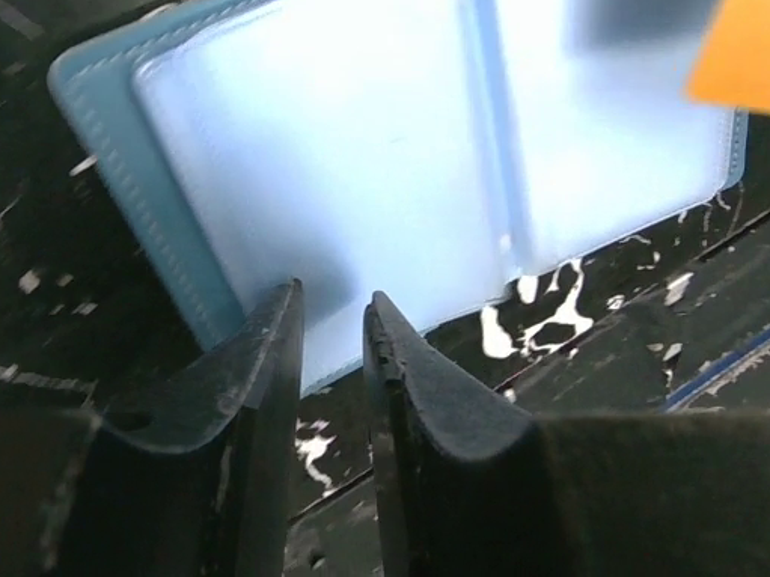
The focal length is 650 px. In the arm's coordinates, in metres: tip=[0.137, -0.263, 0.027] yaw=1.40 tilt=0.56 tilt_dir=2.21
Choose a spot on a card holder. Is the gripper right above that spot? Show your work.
Card holder: pixel (397, 121)
Spot straight below the gripper: (314, 280)
Error right in the picture ≈ 0.020 m
Error up in the picture ≈ 0.037 m
Picture right, in the arm's axes = (cos(yaw), sin(yaw)) = (cos(1.40), sin(1.40)) = (0.170, 0.985)
Picture up, in the arm's axes = (-sin(yaw), cos(yaw)) = (-0.985, 0.170)
Move = error right × picture right + error up × picture up = 0.020 × (0.170, 0.985) + 0.037 × (-0.985, 0.170) = (-0.033, 0.026) m
Goal = tip + move = (0.137, -0.263) + (-0.033, 0.026) = (0.104, -0.237) m
Length of the move = √((-0.033)² + 0.026²) = 0.042 m
Lined up (within 0.02 m)? 0.042 ≥ 0.02, so no
